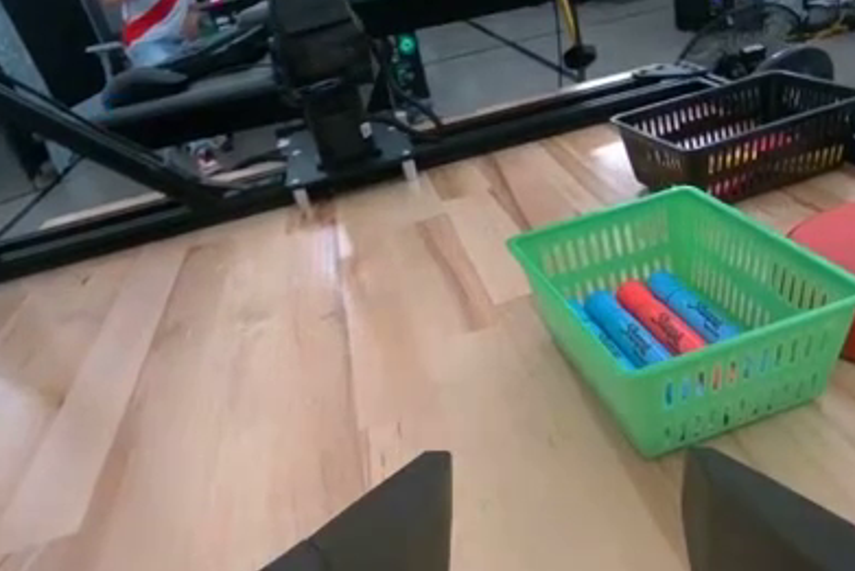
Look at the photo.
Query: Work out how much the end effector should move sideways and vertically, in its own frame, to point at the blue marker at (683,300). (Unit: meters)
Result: Move the gripper 0.083 m to the right and 0.047 m down.
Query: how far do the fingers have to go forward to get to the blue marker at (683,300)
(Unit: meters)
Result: Roughly 0.265 m ahead of the tips.
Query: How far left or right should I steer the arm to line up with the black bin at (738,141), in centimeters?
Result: Best guess: 14.7 cm to the right.
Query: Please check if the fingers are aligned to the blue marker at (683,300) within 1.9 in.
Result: no
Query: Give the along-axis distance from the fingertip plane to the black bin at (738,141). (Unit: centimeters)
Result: Roughly 40.5 cm ahead of the tips.
